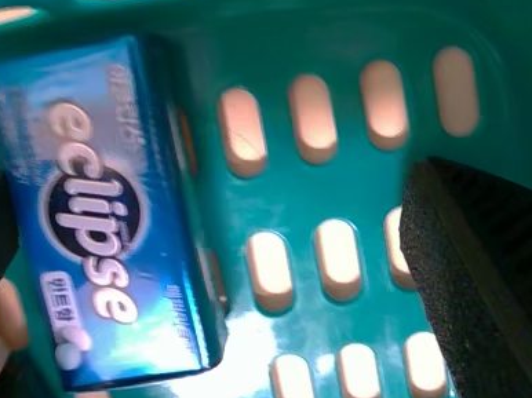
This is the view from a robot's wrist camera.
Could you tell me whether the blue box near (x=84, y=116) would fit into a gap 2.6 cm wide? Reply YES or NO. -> NO.
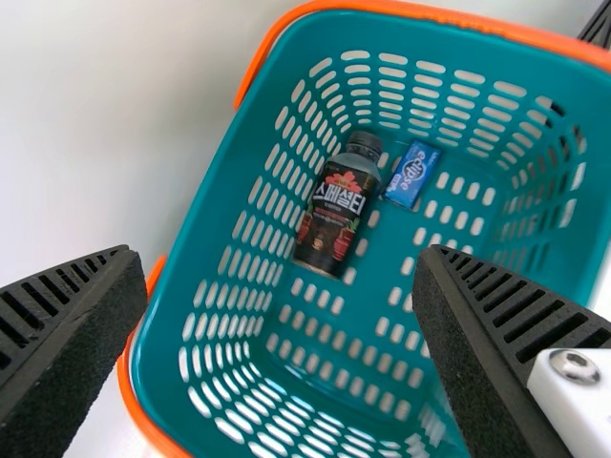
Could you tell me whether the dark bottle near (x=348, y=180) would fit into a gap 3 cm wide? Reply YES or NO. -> NO.
